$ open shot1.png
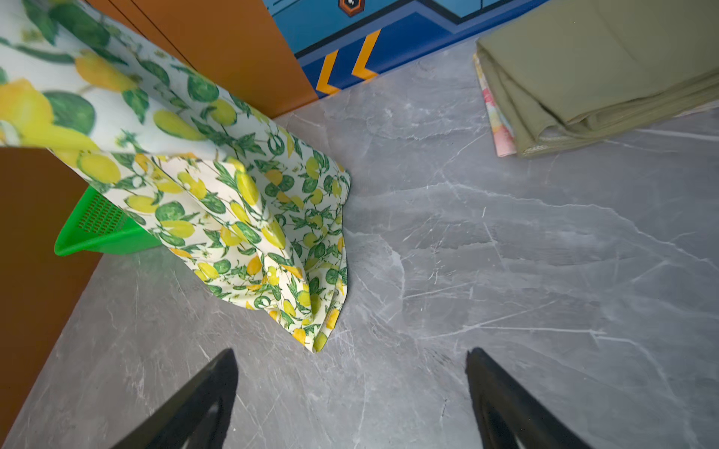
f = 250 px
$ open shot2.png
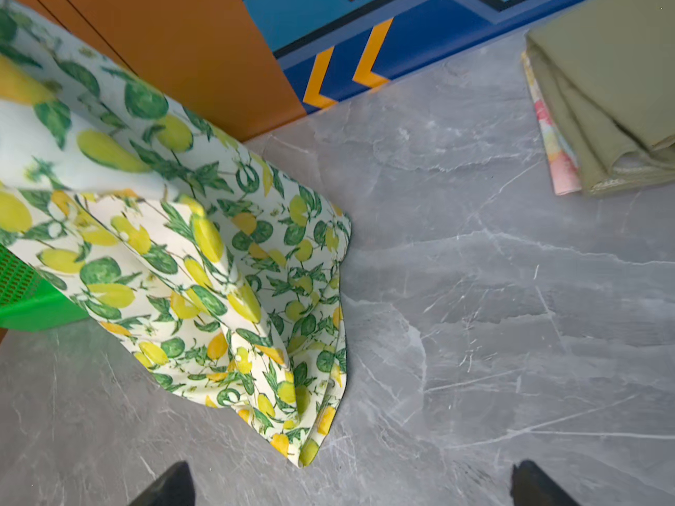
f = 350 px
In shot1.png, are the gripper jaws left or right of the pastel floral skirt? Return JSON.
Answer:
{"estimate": "right"}
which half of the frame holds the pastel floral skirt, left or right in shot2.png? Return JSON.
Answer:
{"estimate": "left"}
